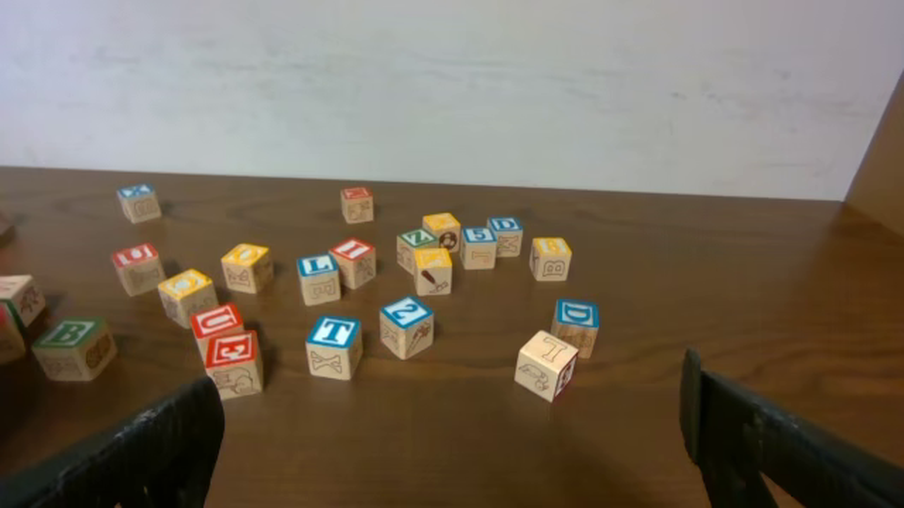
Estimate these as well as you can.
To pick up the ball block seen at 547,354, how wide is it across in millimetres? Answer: about 38 millimetres
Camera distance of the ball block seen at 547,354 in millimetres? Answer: about 306 millimetres
